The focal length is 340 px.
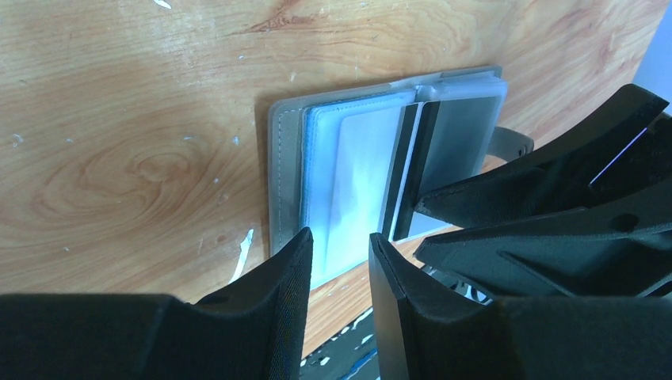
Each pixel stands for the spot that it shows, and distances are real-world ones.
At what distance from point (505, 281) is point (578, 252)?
33mm

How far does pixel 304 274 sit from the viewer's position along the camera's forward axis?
0.370 feet

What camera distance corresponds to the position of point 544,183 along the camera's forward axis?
0.177 m

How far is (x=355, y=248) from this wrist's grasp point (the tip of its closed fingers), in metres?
0.035

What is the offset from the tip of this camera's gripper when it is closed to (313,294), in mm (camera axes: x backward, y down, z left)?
(-47, 39, 16)

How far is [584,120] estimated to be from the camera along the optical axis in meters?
0.175

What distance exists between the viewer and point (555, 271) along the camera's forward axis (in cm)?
15.2

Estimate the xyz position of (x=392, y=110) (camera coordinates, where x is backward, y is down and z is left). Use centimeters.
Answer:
(-14.8, -3.6, -2.2)

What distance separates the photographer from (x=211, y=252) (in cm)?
13.7

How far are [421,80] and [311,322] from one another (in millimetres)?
153

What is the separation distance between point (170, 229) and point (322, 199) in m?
0.059

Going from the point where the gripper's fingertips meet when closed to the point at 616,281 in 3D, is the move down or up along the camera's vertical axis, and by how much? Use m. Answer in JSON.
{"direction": "down", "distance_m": 0.019}

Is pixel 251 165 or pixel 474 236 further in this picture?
pixel 474 236

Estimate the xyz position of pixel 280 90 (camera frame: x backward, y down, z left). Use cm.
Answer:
(-12.3, -3.7, 2.2)

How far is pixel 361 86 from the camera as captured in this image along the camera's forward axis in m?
0.146

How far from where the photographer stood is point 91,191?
0.098 m

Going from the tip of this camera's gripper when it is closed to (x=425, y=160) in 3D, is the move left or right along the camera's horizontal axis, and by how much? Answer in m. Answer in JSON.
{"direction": "right", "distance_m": 0.045}

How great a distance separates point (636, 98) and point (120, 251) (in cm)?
22.9

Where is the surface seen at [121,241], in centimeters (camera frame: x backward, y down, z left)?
(-11.1, 1.6, 7.2)

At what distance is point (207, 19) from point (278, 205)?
2.82 inches

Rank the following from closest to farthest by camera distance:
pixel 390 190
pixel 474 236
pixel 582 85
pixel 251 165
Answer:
pixel 251 165
pixel 474 236
pixel 390 190
pixel 582 85

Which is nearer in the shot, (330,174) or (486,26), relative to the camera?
(330,174)

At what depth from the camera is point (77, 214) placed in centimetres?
9.8

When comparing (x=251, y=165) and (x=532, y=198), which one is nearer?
(x=251, y=165)

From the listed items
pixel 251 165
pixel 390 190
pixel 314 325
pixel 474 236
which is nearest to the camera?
pixel 251 165

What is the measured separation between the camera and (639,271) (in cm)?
13.7
